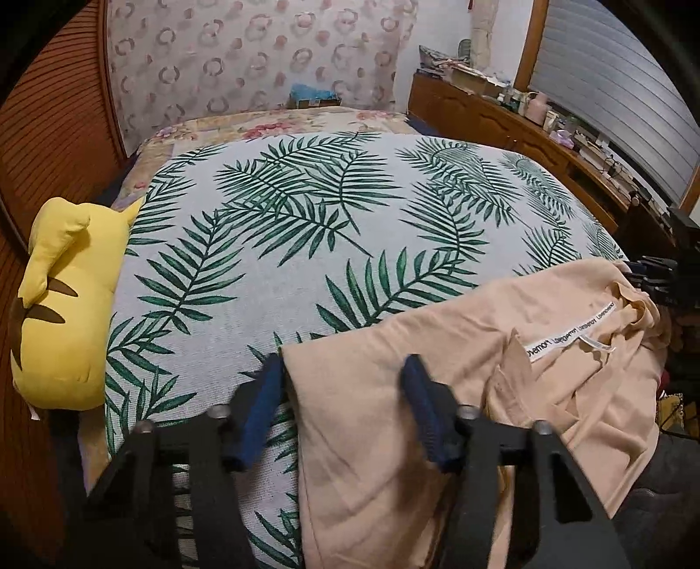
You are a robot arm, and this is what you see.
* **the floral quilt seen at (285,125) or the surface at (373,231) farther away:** The floral quilt seen at (285,125)
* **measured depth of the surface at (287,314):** 13.9cm
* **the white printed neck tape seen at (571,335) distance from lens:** 14.3cm
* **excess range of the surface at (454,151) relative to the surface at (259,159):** 8.0cm
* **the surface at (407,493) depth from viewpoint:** 8.8cm
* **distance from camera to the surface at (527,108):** 115.6cm
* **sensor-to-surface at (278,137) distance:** 27.3cm
